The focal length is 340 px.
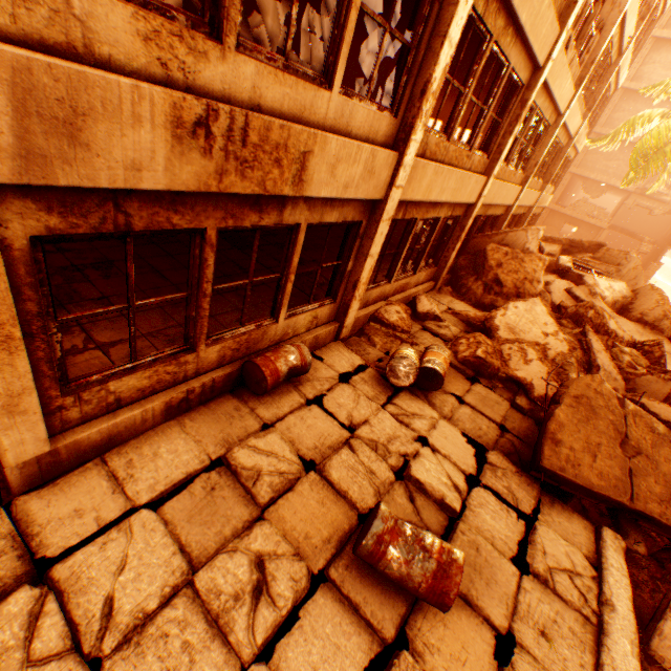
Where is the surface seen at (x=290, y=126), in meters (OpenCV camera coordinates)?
(-0.44, -2.04, 3.28)

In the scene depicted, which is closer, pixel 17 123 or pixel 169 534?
pixel 17 123

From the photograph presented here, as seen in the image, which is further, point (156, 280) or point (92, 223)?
point (156, 280)

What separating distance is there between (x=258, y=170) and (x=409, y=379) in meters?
3.92

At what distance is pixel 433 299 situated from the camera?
31.9 ft

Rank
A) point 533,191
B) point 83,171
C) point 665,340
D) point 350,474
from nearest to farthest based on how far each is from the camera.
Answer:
point 83,171 → point 350,474 → point 665,340 → point 533,191

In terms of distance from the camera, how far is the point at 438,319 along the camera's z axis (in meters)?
8.61

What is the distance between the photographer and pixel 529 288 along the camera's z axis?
9.83m

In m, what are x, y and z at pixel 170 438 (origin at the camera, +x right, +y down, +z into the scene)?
(-1.95, 1.22, 3.97)

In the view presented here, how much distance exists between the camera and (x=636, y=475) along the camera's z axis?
192 inches

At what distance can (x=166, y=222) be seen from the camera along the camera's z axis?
2.97 m

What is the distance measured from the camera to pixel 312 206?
14.2ft

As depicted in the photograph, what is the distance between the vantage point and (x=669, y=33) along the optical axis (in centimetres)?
2389

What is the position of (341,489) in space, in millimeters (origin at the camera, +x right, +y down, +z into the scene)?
(69, 1829, 3996)

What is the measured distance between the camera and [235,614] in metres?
2.79

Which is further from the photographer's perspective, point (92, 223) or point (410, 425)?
point (410, 425)

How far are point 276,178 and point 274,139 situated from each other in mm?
366

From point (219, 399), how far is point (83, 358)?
1696 mm

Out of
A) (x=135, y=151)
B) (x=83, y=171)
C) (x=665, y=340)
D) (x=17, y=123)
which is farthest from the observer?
(x=665, y=340)

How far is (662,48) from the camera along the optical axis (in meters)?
24.5

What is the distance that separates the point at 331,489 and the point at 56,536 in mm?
2641

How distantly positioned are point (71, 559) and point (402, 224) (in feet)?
51.8

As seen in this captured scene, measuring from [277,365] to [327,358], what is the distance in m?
1.58
